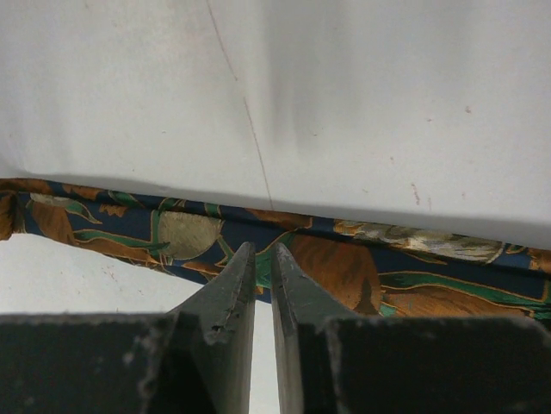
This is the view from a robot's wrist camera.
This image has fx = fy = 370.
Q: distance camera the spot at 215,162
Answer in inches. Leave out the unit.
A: 7.5
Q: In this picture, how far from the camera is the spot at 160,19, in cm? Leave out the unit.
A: 17.5
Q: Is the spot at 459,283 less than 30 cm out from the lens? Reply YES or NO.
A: YES
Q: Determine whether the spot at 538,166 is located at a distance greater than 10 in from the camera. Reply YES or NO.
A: NO
